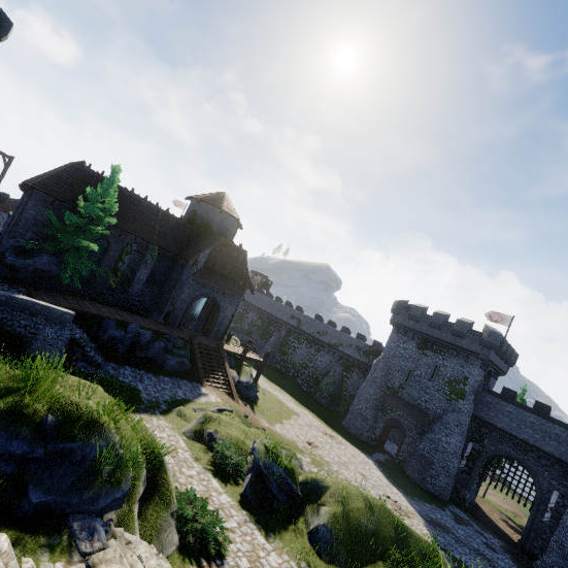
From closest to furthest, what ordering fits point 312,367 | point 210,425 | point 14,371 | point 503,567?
1. point 14,371
2. point 210,425
3. point 503,567
4. point 312,367

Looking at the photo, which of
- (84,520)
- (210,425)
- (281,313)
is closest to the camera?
(84,520)

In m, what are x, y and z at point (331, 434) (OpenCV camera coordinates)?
(4.76, 15.38, 34.78)

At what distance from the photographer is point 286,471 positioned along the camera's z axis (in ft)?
45.1

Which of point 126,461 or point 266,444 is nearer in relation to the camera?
point 126,461

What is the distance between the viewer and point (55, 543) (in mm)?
5444

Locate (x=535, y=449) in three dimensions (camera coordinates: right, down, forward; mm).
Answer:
(23399, 15445, 32719)

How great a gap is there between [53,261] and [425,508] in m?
34.2

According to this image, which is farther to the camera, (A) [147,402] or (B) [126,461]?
(A) [147,402]

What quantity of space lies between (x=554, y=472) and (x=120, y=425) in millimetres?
39618

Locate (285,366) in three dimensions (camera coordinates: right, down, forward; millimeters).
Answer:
(26, 13464, 54813)

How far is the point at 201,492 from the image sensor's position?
12.2 m

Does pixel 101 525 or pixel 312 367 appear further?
pixel 312 367

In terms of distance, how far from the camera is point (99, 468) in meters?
6.66

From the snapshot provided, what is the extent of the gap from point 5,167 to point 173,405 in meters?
38.3

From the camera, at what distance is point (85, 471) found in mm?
6451

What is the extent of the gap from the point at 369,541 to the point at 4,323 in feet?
61.0

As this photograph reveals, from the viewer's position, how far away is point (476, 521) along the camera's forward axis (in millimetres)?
32260

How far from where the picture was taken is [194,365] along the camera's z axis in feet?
83.7

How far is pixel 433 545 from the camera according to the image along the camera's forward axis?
46.9 ft

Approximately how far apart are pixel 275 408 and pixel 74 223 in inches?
980

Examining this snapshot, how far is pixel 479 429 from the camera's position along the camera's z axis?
36052 mm

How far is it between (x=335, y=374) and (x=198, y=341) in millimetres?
25983
